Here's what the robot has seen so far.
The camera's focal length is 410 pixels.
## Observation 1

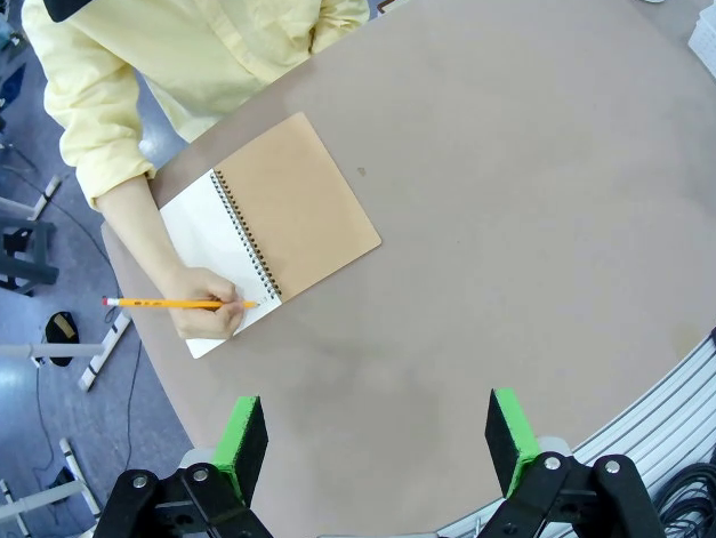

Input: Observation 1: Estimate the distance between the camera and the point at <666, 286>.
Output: ~39.6 centimetres.
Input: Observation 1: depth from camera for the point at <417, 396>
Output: ~44.4 centimetres.
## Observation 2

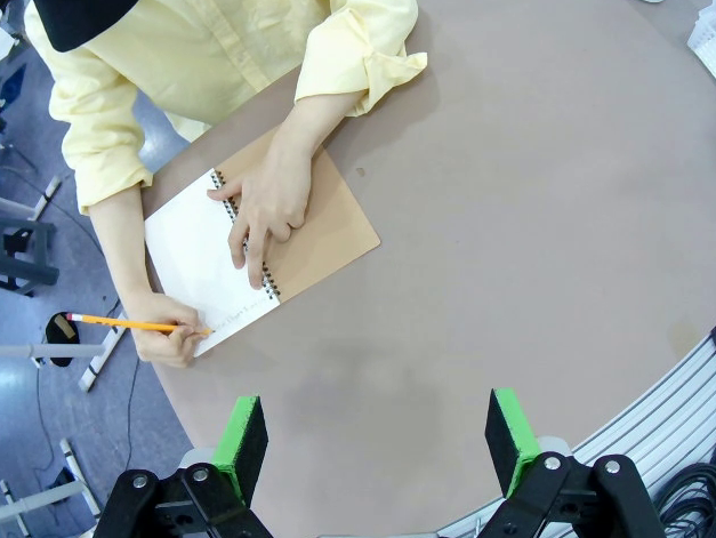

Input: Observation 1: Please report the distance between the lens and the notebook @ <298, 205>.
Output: ~49.5 centimetres.
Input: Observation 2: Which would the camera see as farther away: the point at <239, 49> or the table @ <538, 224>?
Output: The point at <239, 49>.
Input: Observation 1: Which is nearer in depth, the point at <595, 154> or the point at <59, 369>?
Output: The point at <595, 154>.
